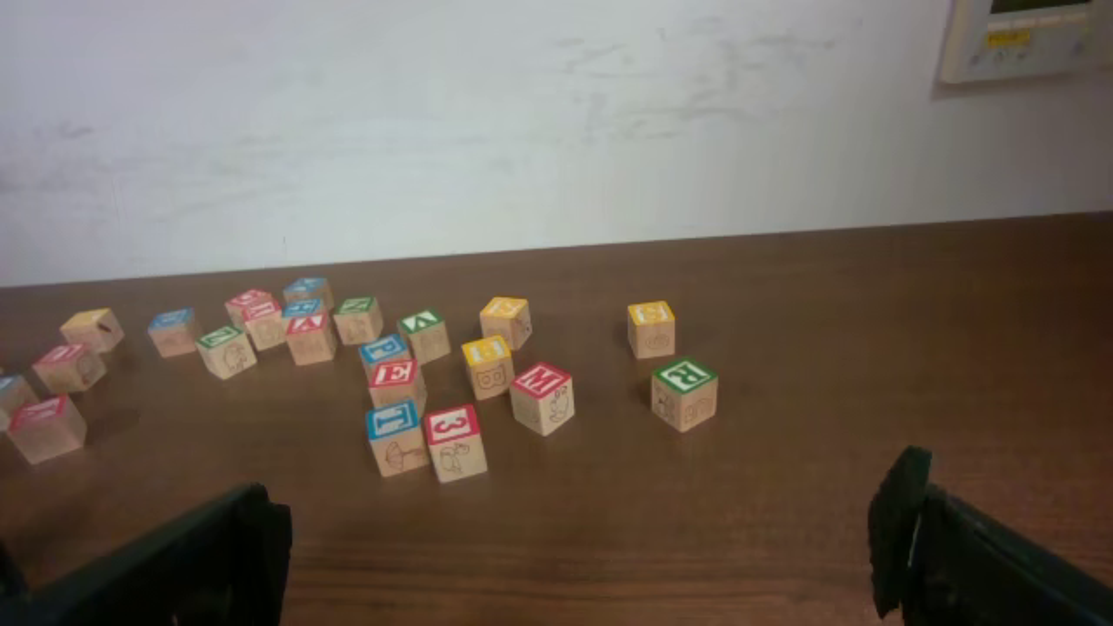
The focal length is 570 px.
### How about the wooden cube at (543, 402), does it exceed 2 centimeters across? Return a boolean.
True

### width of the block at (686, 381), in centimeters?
The block at (686, 381): about 4.0 centimeters.

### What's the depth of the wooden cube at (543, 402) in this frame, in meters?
Depth: 0.351 meters.

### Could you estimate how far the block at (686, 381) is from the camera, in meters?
I'd say 0.350 meters.

